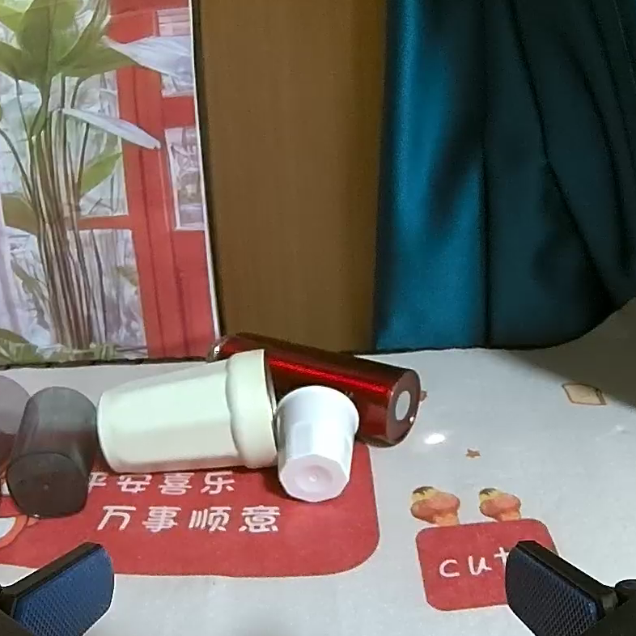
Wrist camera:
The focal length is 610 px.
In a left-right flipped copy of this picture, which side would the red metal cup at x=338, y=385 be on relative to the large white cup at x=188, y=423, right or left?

left

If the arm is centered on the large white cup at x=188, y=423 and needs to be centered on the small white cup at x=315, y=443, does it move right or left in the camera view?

right

